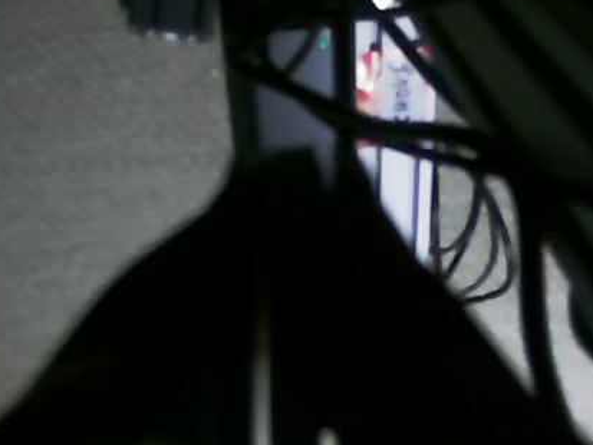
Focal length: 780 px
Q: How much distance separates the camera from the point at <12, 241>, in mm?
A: about 705 mm
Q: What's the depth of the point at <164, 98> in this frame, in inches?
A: about 25.2 in
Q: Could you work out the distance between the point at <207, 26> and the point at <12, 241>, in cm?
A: about 27.8 cm
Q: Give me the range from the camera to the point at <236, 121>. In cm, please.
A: about 63.0 cm
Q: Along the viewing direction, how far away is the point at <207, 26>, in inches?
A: about 23.0 in
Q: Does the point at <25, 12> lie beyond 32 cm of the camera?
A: yep
